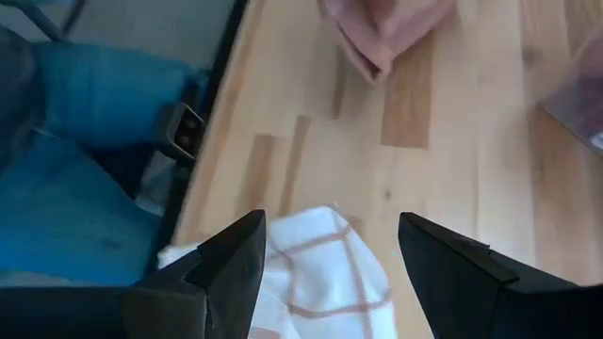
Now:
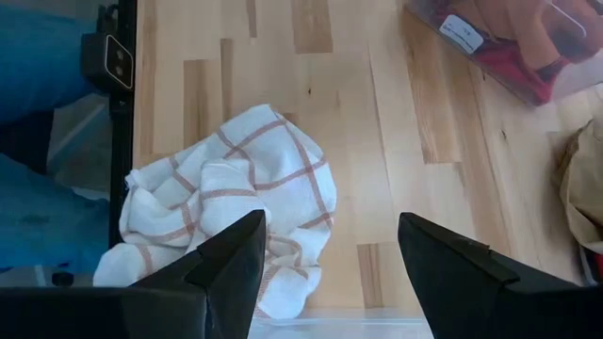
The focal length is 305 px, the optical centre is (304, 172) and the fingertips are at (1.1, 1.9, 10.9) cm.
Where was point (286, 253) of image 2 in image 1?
out of view
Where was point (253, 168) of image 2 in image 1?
[295, 284]
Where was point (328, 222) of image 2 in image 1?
out of view
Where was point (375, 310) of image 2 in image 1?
out of view
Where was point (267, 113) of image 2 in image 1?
[326, 221]
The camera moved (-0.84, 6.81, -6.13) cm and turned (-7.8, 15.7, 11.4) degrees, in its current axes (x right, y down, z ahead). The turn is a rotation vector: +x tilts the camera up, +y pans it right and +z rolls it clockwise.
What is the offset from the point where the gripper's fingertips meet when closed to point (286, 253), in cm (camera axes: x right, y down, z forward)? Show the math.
In image 1: out of view, so can't triangulate
Depth by eye ≈ 28.0 cm
Right of the camera = (x − centre x) × depth ÷ focal length = (286 − 304) × 28.0 ÷ 305 = -1.7 cm
Down from the camera = (y − centre y) × depth ÷ focal length = (253 − 172) × 28.0 ÷ 305 = 7.4 cm
Offset = (right, down, depth) − fingertips = (-1.7, 7.4, 28.0) − (1.1, 1.9, 10.9) = (-2.8, 5.5, 17.1) cm
Between the fingers? no
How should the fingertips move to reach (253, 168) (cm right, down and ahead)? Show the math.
In image 1: (295, 284)
Lens distortion: small
With the camera's turn undone = (295, 284) rotated by (7.8, -15.7, -11.4) degrees = (230, 250)
Shift in y = 250 − 168 = 82 px
Pixels from centre = 250 − 172 = 78 px
Depth = (focal length × move down − pixels from centre × move ahead) ÷ shift = (305 × 6.81 − 78 × (-6.13)) ÷ 82 = (2077.05 − (-478.14)) ÷ 82 = 2555.19 ÷ 82 = 31.2 cm
Right of the camera = (x − centre x) × depth ÷ focal length = (253 − 304) × 31.2 ÷ 305 = -5.2 cm
Down from the camera = (y − centre y) × depth ÷ focal length = (168 − 172) × 31.2 ÷ 305 = -0.4 cm
Offset = (right, down, depth) − fingertips = (-5.2, -0.4, 31.2) − (1.1, 1.9, 10.9) = (-6.3, -2.3, 20.3) cm
Between the fingers? no
